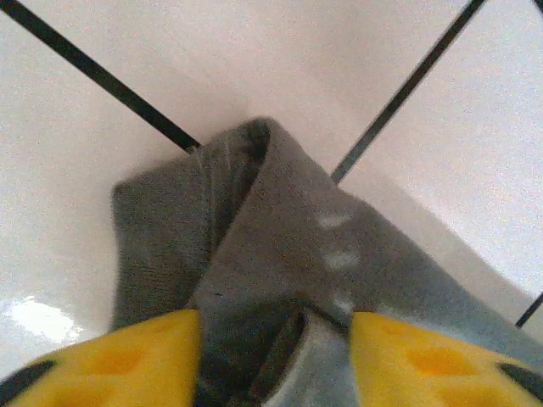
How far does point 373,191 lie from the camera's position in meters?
0.104

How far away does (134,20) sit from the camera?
0.081m

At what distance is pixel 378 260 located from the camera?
97mm

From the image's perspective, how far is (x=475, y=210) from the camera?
0.113 m

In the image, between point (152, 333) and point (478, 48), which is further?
point (478, 48)

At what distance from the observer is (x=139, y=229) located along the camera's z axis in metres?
0.090

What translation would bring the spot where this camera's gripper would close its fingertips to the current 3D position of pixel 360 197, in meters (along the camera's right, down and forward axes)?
(0.026, -0.037, 0.010)

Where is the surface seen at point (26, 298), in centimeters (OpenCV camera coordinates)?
(-6.6, 2.5, 9.0)

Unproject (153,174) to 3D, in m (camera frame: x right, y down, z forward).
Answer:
(-0.031, -0.008, 0.088)

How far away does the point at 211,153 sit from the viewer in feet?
0.293

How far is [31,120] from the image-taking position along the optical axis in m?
0.081

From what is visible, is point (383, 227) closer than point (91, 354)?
No

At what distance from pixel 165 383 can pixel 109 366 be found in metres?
0.014

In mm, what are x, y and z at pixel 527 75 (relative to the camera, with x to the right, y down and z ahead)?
(82, -41, 106)

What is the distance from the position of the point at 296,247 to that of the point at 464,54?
0.253ft

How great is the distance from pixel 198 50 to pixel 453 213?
0.309ft

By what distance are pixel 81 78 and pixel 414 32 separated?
91mm

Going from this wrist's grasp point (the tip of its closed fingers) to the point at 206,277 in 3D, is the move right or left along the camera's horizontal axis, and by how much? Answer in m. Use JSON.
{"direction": "left", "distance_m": 0.018}

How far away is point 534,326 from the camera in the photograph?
131mm

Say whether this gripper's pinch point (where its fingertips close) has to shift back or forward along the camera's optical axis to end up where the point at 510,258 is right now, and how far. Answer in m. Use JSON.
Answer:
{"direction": "forward", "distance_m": 0.028}

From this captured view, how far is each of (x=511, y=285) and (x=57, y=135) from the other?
156 mm

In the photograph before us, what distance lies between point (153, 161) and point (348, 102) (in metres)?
0.057

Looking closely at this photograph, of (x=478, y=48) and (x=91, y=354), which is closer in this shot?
(x=91, y=354)

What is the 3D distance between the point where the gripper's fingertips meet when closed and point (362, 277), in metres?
0.029

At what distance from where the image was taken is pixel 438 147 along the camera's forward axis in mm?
105
